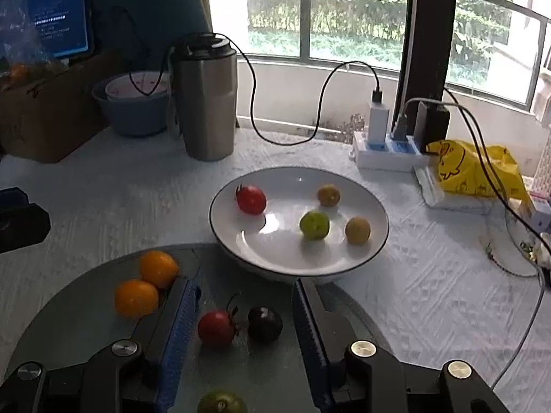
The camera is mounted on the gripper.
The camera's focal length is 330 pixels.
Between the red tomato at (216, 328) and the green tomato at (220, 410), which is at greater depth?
the red tomato

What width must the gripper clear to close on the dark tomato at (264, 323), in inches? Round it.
1in

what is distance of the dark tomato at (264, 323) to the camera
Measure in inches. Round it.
9in

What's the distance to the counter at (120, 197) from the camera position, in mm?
394mm

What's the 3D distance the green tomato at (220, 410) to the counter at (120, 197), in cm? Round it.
30cm

